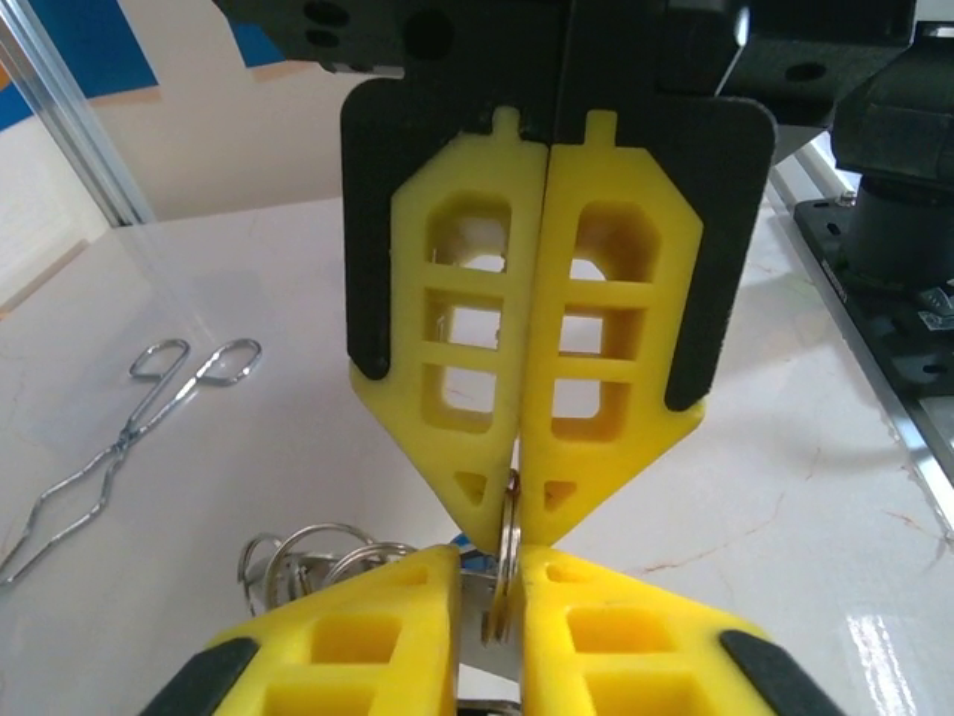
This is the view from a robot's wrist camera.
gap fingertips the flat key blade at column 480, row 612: 0.6 cm
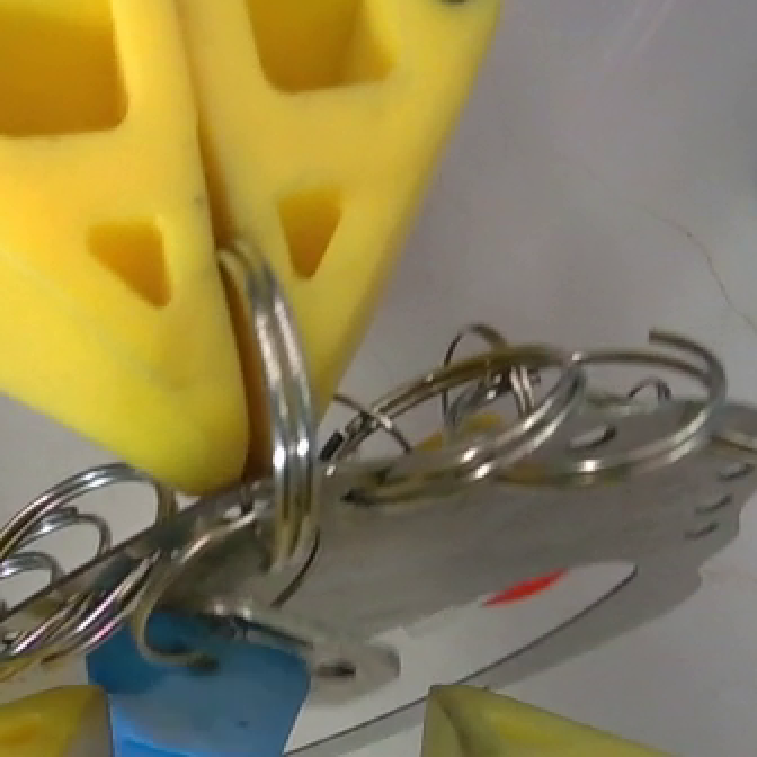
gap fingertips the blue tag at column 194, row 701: 0.9 cm
